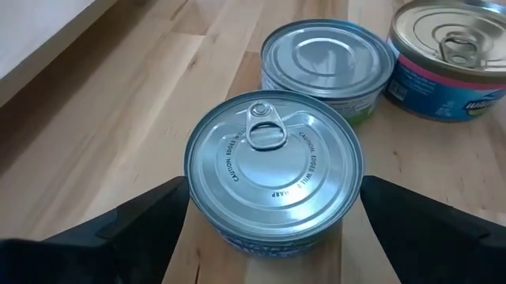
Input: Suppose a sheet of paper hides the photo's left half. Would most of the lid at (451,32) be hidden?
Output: No
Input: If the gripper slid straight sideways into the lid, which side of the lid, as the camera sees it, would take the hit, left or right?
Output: Left
